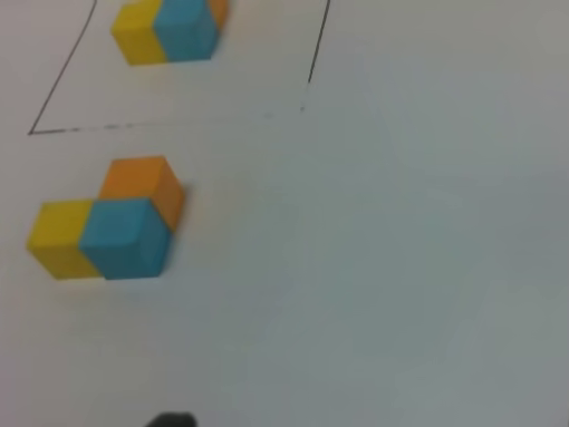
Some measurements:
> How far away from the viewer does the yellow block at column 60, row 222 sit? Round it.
From the lens, the yellow block at column 60, row 222 is about 18 inches away.
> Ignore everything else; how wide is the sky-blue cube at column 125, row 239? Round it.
Side to side, the width of the sky-blue cube at column 125, row 239 is about 2 inches.
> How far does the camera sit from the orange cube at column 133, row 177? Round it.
The picture puts the orange cube at column 133, row 177 at a depth of 19 inches.
